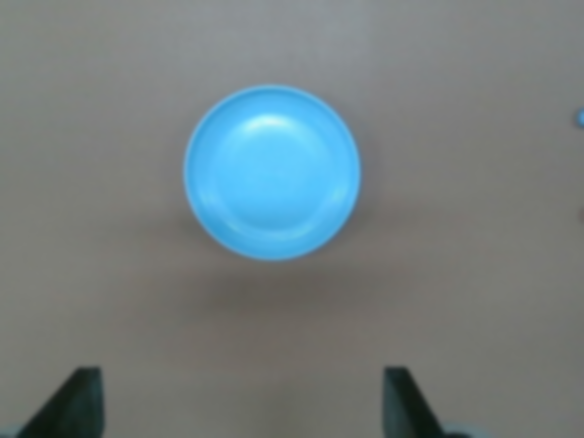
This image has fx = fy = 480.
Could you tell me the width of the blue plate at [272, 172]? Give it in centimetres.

19.9 centimeters

